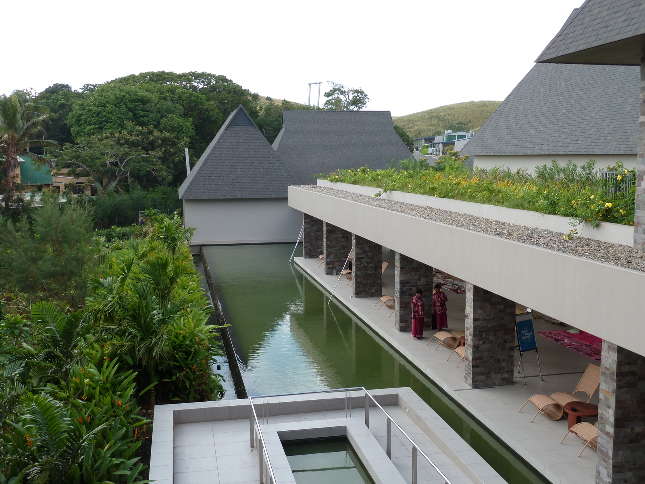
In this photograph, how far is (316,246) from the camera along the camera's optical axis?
2692cm

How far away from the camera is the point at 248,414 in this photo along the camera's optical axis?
32.6ft

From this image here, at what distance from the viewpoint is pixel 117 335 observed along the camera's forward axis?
32.7 feet

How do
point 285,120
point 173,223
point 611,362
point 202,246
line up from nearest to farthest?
point 611,362 → point 173,223 → point 202,246 → point 285,120

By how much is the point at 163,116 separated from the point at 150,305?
39.0 meters

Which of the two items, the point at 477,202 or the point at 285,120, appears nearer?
the point at 477,202

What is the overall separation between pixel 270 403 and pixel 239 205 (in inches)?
948

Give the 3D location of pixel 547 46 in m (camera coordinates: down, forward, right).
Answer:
(-2.75, 8.18, 3.16)

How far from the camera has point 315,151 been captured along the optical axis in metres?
37.8

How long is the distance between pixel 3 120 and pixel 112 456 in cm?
3162

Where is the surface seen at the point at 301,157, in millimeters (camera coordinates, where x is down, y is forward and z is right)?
(-5465, 37438, -1337)

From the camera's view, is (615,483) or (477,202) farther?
(477,202)

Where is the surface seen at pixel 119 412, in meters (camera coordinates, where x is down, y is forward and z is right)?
(2.43, 8.31, -2.91)

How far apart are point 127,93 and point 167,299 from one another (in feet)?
118

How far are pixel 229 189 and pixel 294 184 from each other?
3.77m

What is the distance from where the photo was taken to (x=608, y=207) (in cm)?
893

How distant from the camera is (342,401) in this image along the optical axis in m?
10.2

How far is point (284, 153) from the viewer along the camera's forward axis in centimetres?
3744

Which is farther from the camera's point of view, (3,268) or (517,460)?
(3,268)

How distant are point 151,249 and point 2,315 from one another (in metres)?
5.66

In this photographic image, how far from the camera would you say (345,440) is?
914 cm

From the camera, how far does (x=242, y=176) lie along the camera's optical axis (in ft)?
109

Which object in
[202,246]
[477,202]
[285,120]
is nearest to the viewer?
[477,202]
